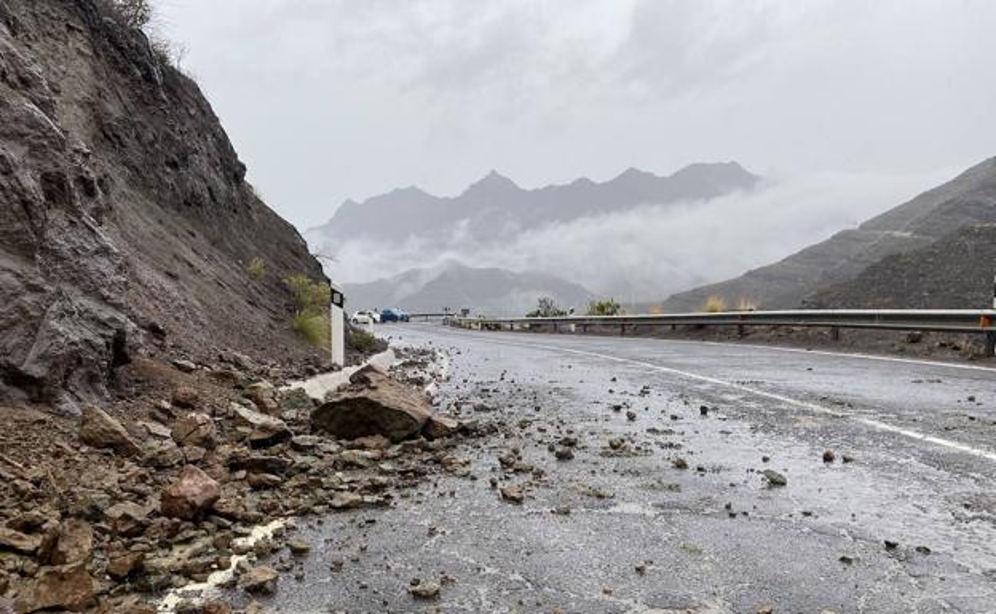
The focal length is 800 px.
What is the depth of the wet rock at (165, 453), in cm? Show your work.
Endpoints: (141, 458), (184, 458)
Actual size: about 27.0 cm
Size in pixels = 184 - 141 = 43 px
Depth = focal length * actual size / size in pixels = 800 * 27.0 / 43 = 502.3 cm
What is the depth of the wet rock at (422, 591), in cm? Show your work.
Endpoints: (408, 590), (440, 590)
Actual size: about 13.4 cm
Size in pixels = 440 - 408 = 32 px
Depth = focal length * actual size / size in pixels = 800 * 13.4 / 32 = 335.0 cm
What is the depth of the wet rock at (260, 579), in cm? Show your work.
Endpoints: (238, 580), (278, 580)
Actual size: about 17.2 cm
Size in pixels = 278 - 238 = 40 px
Depth = focal length * actual size / size in pixels = 800 * 17.2 / 40 = 344.0 cm
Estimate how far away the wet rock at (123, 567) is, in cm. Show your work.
Endpoints: (105, 572), (144, 557)
Actual size: about 17.9 cm
Size in pixels = sqrt((144 - 105)^2 + (572 - 557)^2) = 42 px
Depth = focal length * actual size / size in pixels = 800 * 17.9 / 42 = 341.0 cm
